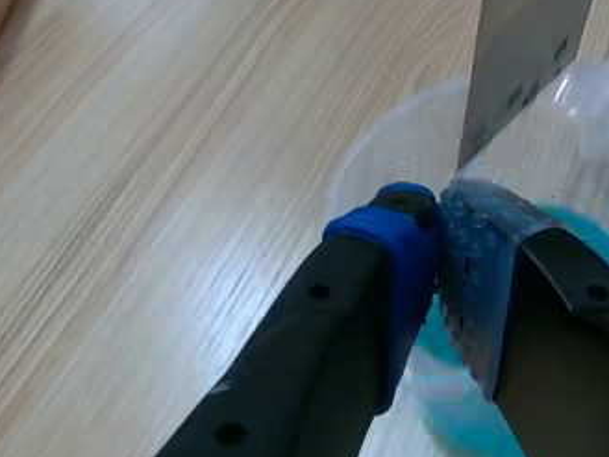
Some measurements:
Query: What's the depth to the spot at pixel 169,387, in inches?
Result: About 10.4 in.
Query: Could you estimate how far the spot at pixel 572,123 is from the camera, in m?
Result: About 0.205 m.
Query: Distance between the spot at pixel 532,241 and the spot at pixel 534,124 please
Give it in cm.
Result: About 12.2 cm.
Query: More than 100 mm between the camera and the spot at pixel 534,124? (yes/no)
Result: Yes.
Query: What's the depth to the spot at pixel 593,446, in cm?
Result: About 8.3 cm.
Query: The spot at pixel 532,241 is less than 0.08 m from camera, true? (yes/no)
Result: No.
